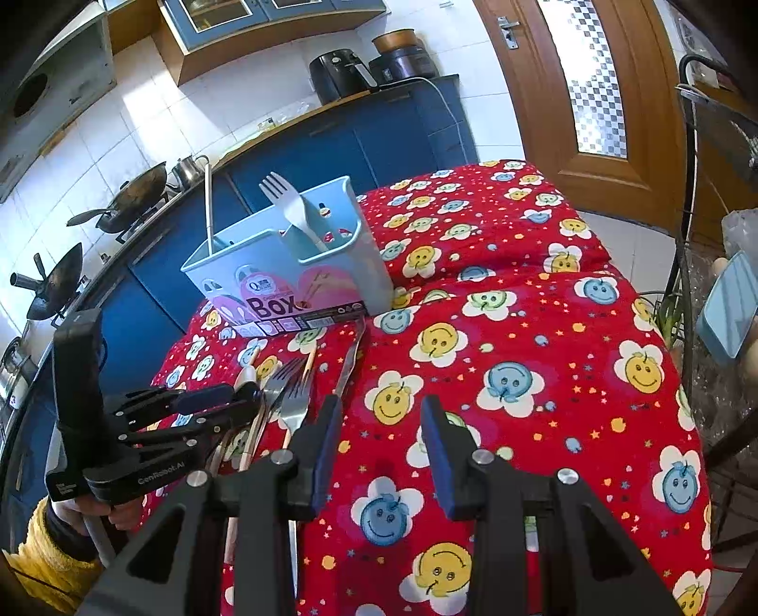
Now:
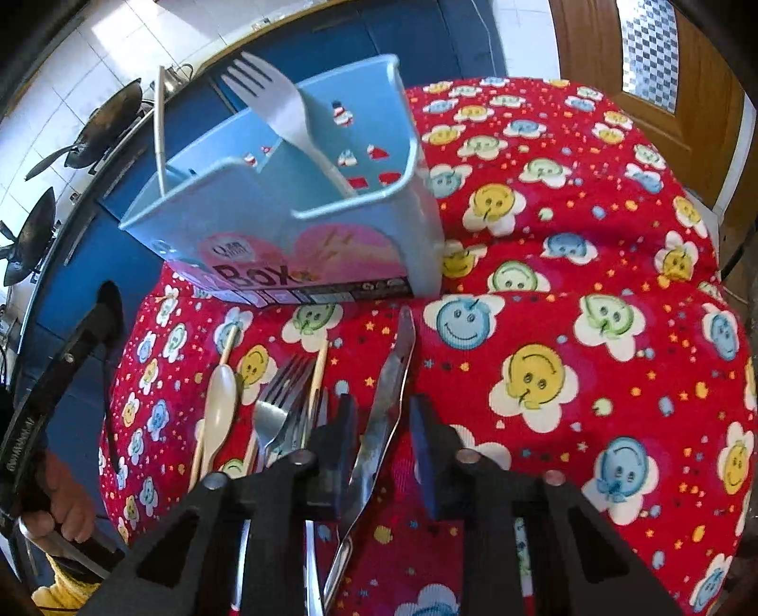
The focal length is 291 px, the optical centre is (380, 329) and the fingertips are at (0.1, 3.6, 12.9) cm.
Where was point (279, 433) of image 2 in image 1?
[280, 395]
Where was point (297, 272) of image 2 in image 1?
[299, 302]
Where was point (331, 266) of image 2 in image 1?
[318, 295]
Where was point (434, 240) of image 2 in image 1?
[384, 285]
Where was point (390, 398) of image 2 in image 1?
[350, 364]
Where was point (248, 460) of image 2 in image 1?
[256, 422]
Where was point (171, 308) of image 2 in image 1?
[200, 347]
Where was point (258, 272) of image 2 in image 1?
[275, 302]
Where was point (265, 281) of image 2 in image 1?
[279, 310]
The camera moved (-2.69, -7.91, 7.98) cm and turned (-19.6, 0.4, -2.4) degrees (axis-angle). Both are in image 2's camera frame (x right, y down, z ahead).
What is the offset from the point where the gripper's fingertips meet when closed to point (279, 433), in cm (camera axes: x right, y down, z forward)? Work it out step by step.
Match in image 1: (280, 395)
Lens distortion: small
With the camera's turn undone = (280, 395) rotated by (19.6, -0.4, 2.4) degrees = (279, 290)
Shift in y = 290 − 433 = -143 px
Pixels from centre = 290 − 329 = -39 px
Depth = (focal length × move down − pixels from centre × move ahead) ÷ shift = (291 × (-7.91) − (-39) × 7.98) ÷ (-143) = (-2301.81 − (-311.22)) ÷ (-143) = -1990.59 ÷ (-143) = 13.9 cm
Right of the camera ≈ -5.2 cm
Down from the camera ≈ 5.5 cm
Offset = (right, down, depth) − fingertips = (-5.2, 5.5, 13.9) − (0.1, 3.6, 12.9) = (-5.3, 1.9, 1.0) cm
Between the fingers? no
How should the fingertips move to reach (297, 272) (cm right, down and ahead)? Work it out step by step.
Match in image 1: (299, 302)
Lens distortion: small
With the camera's turn undone = (299, 302) rotated by (19.6, -0.4, 2.4) degrees = (292, 190)
Shift in y = 190 − 272 = -82 px
Pixels from centre = 190 − 329 = -139 px
Depth = (focal length × move down − pixels from centre × move ahead) ÷ shift = (291 × (-7.91) − (-139) × 7.98) ÷ (-82) = (-2301.81 − (-1109.22)) ÷ (-82) = -1192.59 ÷ (-82) = 14.5 cm
Right of the camera ≈ -4.3 cm
Down from the camera ≈ -2.9 cm
Offset = (right, down, depth) − fingertips = (-4.3, -2.9, 14.5) − (0.1, 3.6, 12.9) = (-4.4, -6.5, 1.6) cm
Between the fingers? no
